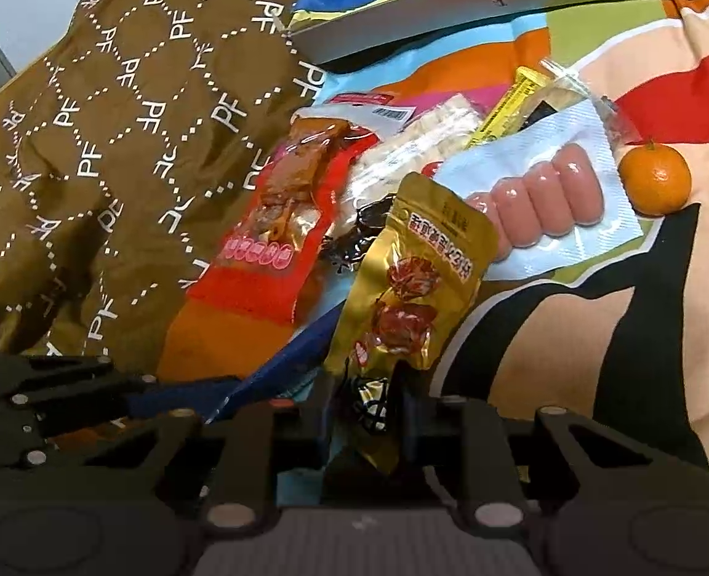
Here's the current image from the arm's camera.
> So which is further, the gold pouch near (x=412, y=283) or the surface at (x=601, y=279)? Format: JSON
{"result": "surface at (x=601, y=279)"}
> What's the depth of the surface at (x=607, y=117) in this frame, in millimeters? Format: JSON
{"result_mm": 185}
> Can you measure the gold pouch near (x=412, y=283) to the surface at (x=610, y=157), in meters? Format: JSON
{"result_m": 0.110}
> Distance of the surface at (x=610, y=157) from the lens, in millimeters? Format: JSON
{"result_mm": 168}
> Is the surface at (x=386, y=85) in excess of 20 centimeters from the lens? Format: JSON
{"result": true}
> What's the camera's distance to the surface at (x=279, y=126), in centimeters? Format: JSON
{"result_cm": 33.9}
